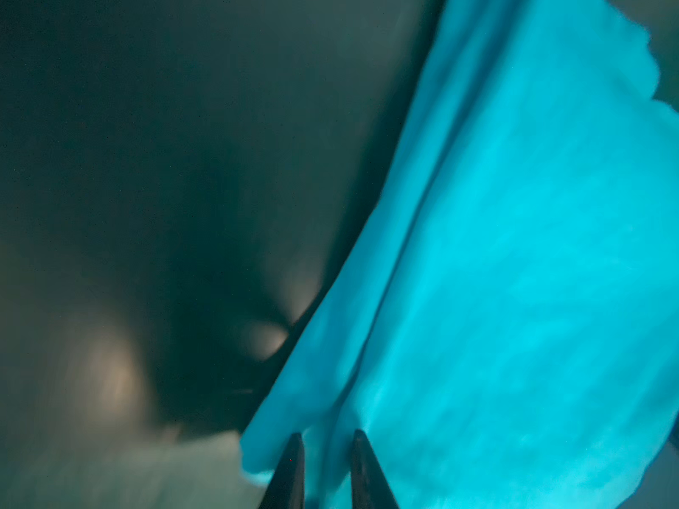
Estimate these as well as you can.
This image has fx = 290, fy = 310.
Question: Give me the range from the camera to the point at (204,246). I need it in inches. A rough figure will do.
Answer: 3

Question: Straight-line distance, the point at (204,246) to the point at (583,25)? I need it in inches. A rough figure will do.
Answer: 5

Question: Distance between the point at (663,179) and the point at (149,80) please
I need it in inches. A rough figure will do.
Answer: 7

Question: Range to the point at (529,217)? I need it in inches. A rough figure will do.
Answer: 4

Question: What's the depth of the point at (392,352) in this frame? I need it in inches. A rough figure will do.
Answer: 4

